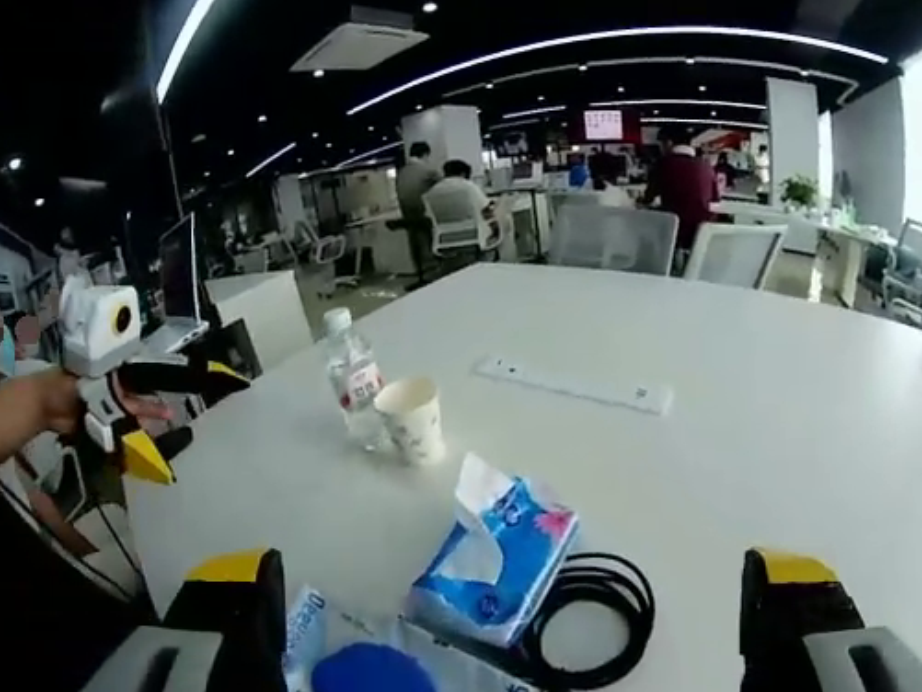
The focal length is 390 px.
(1) In a depth map from this camera where larger values mean farther, would the tissue pack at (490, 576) have a larger value than the cup?
a: no b: yes
Solution: a
(2) Towing the cup and the tissue pack away from the lens together, is the cup the trailing one?
a: yes b: no
Solution: b
